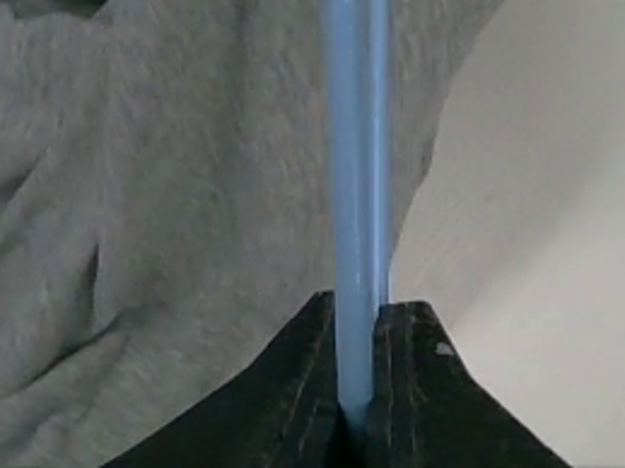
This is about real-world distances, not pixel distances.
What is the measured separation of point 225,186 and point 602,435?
18.9cm

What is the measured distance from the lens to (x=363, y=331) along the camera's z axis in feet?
0.359

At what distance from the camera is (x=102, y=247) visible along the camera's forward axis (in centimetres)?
34.7

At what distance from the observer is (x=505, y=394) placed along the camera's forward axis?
15.46 inches

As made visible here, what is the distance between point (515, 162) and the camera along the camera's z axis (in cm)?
44.2

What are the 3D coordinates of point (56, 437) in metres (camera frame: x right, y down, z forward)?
(-0.092, 0.074, 0.355)

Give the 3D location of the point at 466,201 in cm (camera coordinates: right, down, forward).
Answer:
(7.2, -1.5, 43.0)

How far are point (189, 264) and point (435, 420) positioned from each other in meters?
0.272

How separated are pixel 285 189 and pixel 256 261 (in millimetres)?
32

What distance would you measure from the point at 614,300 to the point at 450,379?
0.337 meters

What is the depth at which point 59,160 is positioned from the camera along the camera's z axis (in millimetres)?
370

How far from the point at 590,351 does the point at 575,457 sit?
4.8 centimetres

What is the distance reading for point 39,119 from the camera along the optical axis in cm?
37.8

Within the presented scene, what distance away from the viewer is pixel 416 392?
0.328 ft

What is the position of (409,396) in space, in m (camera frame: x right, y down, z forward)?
(0.010, 0.017, 0.100)

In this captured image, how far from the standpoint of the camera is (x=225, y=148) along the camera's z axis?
33.5 cm

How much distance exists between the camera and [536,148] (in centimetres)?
44.7
